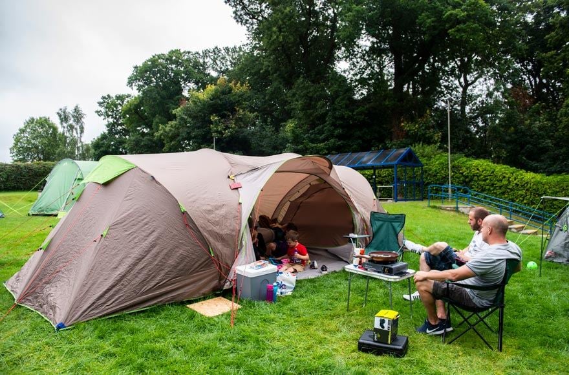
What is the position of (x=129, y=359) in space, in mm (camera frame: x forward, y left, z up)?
(3230, 1321, -1464)

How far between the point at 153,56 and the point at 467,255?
30825mm

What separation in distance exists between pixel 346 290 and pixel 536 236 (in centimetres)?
734

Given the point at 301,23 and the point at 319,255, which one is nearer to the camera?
the point at 319,255

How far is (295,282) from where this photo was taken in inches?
207

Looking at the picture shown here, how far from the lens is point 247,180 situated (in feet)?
17.9

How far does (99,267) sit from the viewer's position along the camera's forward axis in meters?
4.17

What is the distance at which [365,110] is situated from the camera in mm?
20359

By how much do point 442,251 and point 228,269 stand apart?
8.54ft

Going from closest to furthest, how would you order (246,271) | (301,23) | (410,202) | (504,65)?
(246,271) < (410,202) < (504,65) < (301,23)

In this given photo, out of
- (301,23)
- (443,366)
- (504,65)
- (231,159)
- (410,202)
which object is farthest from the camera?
(301,23)

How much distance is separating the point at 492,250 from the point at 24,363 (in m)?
4.12

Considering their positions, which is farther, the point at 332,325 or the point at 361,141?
the point at 361,141

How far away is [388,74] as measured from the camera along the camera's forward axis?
21.5m

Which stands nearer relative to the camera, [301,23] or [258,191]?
[258,191]

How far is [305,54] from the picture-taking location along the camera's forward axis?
23141 mm

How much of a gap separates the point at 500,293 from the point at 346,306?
171cm

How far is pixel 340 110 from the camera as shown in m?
20.6

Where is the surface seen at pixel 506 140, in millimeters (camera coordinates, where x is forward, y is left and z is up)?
(19281, -11305, 2386)

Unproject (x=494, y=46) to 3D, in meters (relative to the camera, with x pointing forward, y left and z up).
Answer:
(17.33, -9.63, 6.43)

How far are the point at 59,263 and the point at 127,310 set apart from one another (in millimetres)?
1107

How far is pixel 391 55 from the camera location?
827 inches

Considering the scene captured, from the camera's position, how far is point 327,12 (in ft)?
73.5
